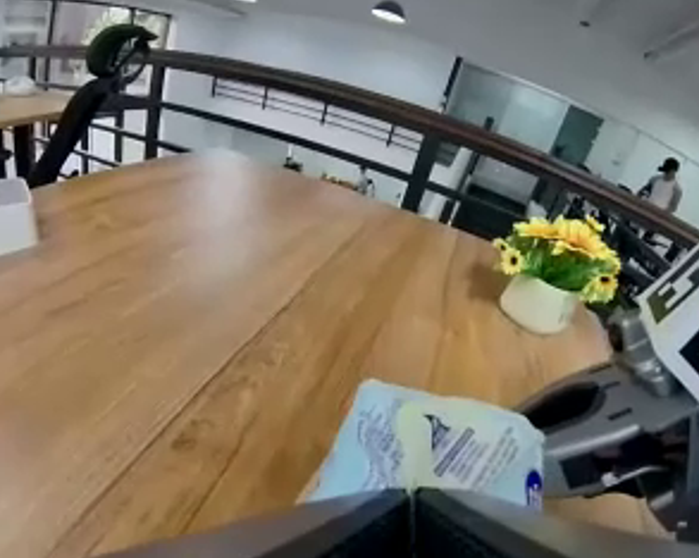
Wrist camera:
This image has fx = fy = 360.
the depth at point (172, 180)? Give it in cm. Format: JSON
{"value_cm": 69.3}
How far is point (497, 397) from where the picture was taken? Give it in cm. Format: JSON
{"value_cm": 34.9}
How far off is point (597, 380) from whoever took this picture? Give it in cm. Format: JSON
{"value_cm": 17.5}
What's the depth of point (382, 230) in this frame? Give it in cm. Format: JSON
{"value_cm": 69.8}
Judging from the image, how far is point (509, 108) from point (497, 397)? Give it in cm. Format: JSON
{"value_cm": 633.4}
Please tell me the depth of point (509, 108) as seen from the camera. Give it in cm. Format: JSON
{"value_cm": 536.9}
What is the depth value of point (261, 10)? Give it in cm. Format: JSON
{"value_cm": 562.0}
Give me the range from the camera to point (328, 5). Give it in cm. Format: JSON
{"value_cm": 528.4}
